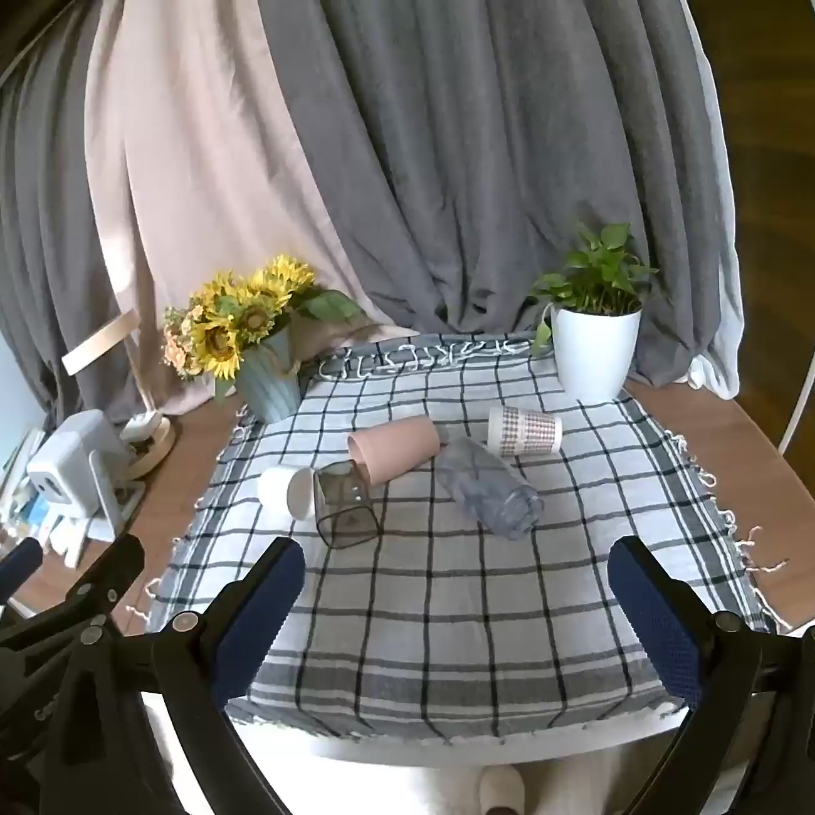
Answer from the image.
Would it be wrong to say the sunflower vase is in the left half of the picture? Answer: No
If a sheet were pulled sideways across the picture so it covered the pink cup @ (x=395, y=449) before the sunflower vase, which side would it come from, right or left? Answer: Right
